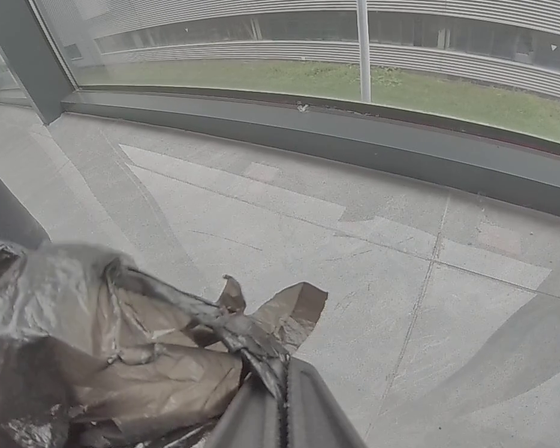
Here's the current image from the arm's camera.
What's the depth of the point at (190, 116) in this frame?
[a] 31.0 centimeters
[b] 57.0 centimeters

[b]

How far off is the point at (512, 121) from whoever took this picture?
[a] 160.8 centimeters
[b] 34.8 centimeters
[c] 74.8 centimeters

[b]

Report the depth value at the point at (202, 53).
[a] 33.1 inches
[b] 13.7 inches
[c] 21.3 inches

[c]

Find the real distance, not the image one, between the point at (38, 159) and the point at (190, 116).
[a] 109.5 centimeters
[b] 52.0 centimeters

[b]

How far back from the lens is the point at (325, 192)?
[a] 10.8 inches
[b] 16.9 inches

[b]

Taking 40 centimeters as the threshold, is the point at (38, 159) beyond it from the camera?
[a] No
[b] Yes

[b]

